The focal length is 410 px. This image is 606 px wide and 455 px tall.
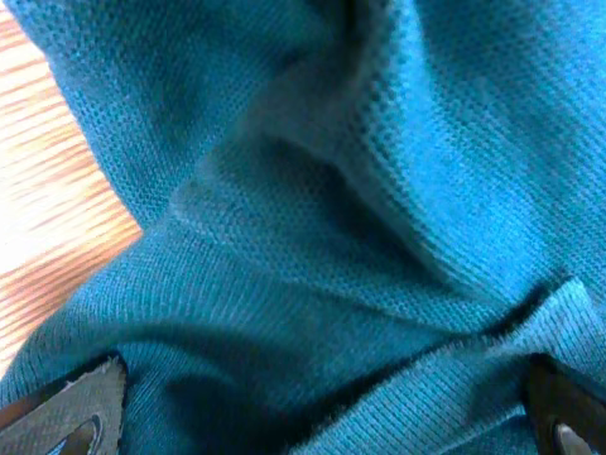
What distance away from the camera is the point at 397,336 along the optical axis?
3.39 inches

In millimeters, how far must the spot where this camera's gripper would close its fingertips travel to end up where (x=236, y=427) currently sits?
24

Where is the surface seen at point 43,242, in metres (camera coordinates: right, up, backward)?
(-0.059, -0.003, -0.097)

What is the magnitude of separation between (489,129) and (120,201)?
8.0 centimetres

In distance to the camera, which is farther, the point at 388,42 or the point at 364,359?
the point at 364,359

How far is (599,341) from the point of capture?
8.1 cm

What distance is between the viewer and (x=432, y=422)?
0.085m

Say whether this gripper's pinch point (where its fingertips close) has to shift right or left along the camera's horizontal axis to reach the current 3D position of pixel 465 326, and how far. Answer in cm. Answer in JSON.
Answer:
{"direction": "right", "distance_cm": 2.9}

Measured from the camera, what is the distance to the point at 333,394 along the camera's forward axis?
8.9cm

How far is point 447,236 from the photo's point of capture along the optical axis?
7.5cm

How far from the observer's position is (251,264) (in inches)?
3.41

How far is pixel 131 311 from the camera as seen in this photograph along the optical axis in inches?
3.61

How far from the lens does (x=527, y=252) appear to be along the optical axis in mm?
79

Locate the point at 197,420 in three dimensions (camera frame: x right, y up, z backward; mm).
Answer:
(-25, -46, -99)

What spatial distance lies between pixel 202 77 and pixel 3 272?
0.202ft

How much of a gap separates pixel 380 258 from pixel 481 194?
2.3cm

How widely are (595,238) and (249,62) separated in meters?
0.079

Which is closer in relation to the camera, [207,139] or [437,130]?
[437,130]

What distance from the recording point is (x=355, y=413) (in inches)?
3.35

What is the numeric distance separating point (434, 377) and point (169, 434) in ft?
0.210

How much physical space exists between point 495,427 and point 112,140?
0.108 meters

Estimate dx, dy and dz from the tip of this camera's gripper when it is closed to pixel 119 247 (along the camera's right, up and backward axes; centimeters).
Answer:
(-5.0, 2.9, -0.8)

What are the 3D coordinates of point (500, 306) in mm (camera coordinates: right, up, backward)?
(41, -16, -82)

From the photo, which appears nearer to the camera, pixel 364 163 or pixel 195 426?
pixel 364 163
